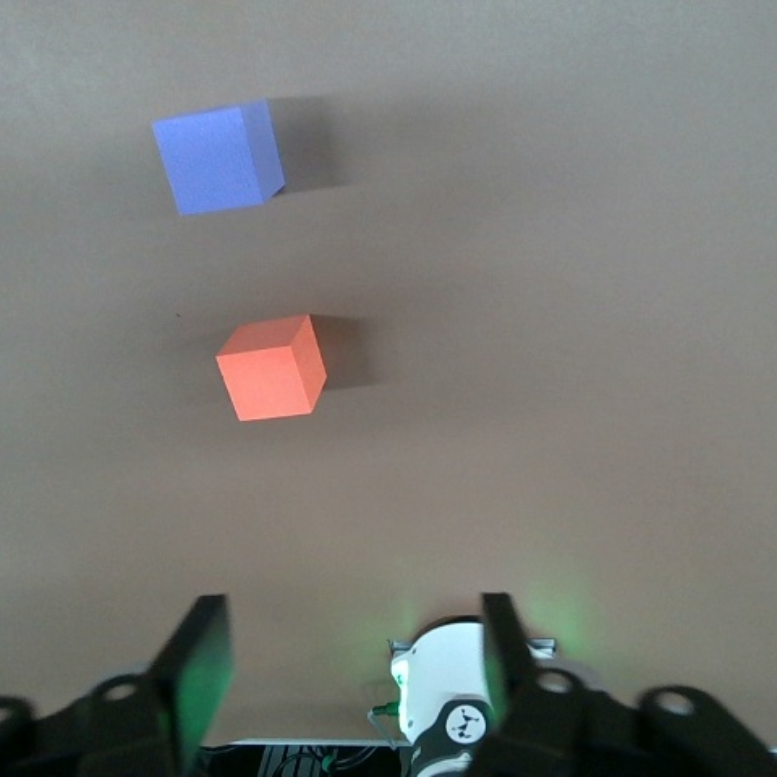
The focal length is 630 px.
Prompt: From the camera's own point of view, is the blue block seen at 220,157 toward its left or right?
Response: Left.

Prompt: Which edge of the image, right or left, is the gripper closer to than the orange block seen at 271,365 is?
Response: Right.

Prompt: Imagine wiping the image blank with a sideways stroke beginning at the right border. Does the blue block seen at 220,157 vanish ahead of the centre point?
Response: No.

